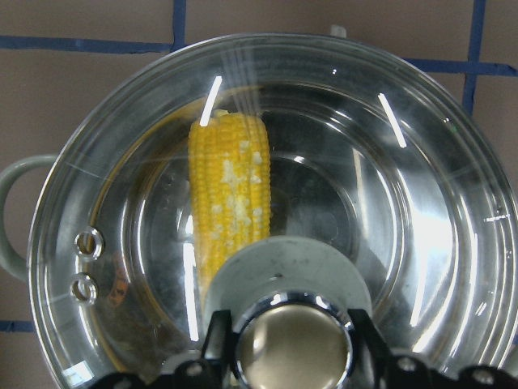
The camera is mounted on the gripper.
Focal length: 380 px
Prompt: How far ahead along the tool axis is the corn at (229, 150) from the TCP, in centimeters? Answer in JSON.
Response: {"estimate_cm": 6.5}

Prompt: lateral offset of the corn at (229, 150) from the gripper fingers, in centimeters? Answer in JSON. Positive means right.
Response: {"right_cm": -3.0}

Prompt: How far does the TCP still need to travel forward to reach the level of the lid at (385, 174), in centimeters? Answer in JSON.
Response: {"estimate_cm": 10.5}

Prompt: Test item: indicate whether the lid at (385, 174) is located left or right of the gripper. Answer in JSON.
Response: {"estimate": "right"}

